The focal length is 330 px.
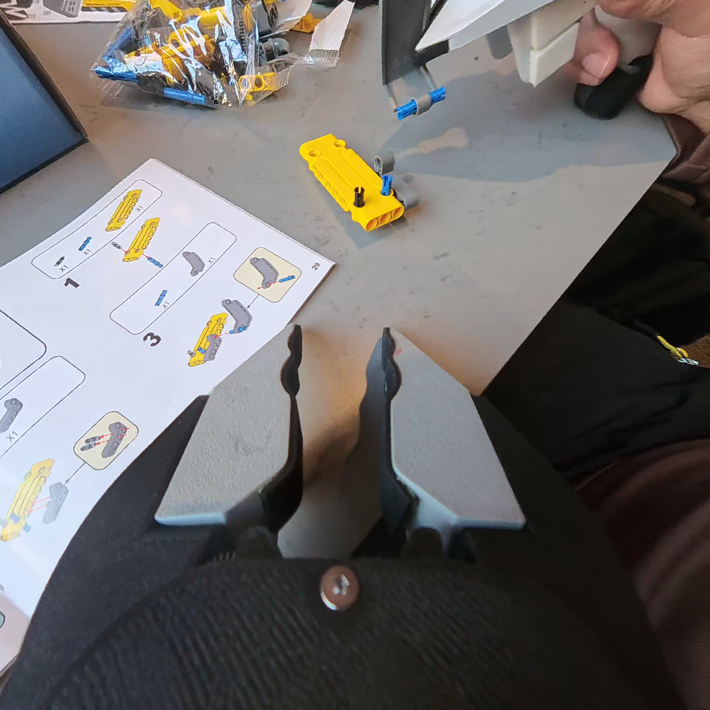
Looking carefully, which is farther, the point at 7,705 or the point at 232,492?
the point at 232,492

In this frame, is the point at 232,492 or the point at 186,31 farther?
the point at 186,31

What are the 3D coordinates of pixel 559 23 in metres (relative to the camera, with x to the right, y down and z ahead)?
(0.091, -0.148, 0.152)

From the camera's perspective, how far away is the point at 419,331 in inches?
6.36

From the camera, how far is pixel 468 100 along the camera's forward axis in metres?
0.221

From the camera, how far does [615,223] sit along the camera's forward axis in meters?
0.193

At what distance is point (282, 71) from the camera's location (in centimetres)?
19.9

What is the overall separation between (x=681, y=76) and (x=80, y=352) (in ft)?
1.095

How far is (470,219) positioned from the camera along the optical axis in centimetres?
18.7

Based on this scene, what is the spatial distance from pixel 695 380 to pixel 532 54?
24.9 cm

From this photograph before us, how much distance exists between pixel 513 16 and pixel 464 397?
163 mm

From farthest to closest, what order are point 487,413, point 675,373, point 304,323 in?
point 675,373 → point 304,323 → point 487,413

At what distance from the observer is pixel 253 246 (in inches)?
6.68

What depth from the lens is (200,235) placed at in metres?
0.170

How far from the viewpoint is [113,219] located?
0.556 feet

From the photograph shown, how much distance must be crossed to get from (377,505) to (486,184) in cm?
18.8

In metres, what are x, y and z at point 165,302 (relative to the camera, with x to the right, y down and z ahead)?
(-0.092, -0.025, 0.154)

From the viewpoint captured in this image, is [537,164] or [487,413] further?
[537,164]

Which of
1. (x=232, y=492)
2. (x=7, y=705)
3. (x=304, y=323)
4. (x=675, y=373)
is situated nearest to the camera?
(x=7, y=705)

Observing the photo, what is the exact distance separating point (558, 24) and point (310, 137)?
0.129m

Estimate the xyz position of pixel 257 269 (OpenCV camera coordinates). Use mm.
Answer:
(-50, -44, 165)

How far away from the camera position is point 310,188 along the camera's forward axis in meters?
0.187

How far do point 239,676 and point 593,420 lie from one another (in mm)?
279
